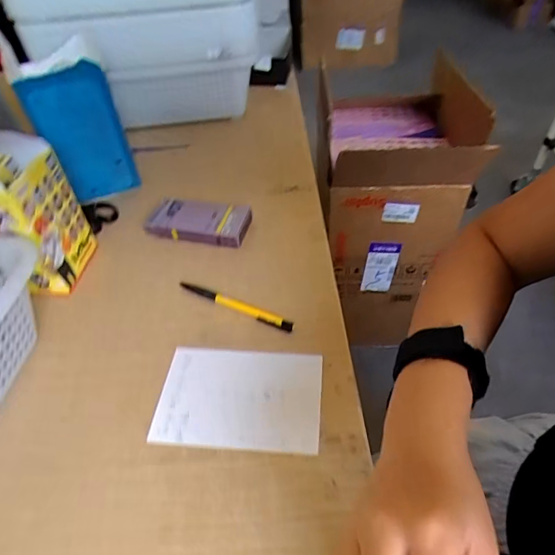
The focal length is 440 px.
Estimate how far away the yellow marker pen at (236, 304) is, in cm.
47.5
